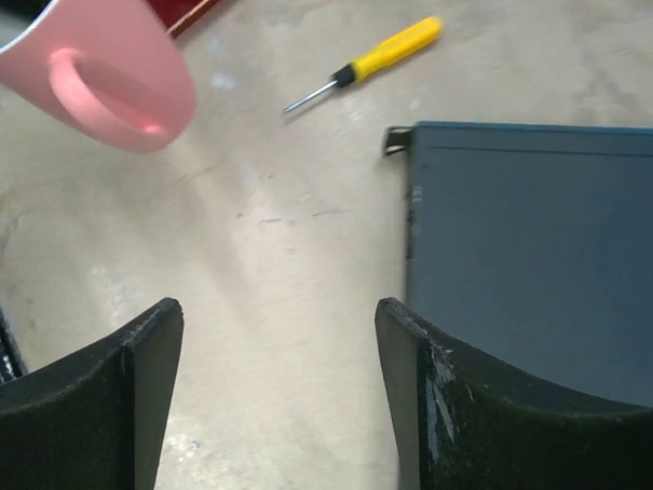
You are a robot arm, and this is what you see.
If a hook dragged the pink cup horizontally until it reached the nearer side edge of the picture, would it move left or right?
left

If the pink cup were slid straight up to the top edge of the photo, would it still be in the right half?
no

